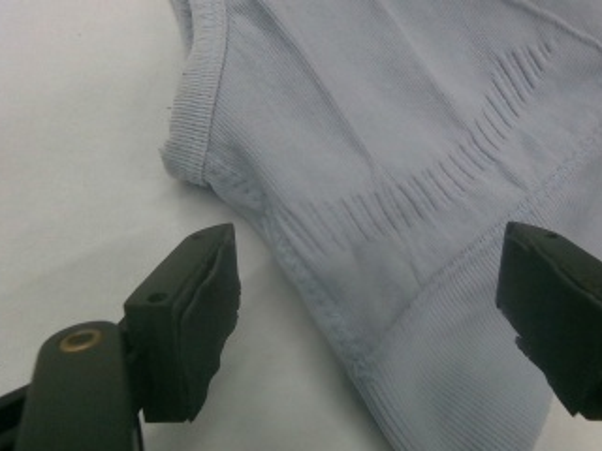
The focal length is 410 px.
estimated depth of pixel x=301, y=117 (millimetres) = 130
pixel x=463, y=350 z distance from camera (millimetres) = 120
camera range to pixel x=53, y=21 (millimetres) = 155
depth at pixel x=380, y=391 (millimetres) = 104
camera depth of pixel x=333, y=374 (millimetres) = 119
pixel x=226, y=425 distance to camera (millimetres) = 113
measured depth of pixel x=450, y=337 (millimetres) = 120
